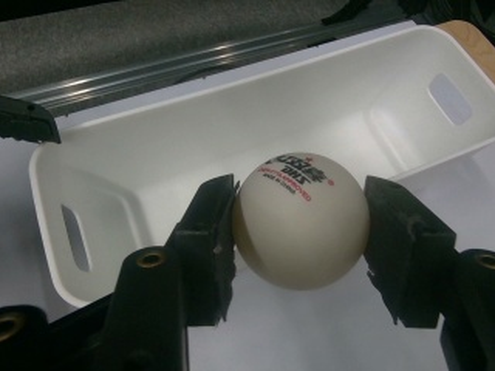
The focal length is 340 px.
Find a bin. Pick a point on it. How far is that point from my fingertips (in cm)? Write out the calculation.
Where the fingertips would meet: pixel (292, 204), depth: about 11.2 cm
Bin: pixel (170, 139), depth: about 22.5 cm
Forward = object depth - fingertip depth = 22.5 - 11.2 = 11.3 cm
Right of the fingertips: about -7.2 cm
Down from the fingertips: about -3.7 cm
Distance = sqrt(forward^2 + right^2 + down^2) = sqrt(11.3^2 + (-7.2)^2 + (-3.7)^2) = 13.9 cm
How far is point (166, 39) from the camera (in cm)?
119.5
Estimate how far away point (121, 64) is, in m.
1.137
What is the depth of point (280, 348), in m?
0.233
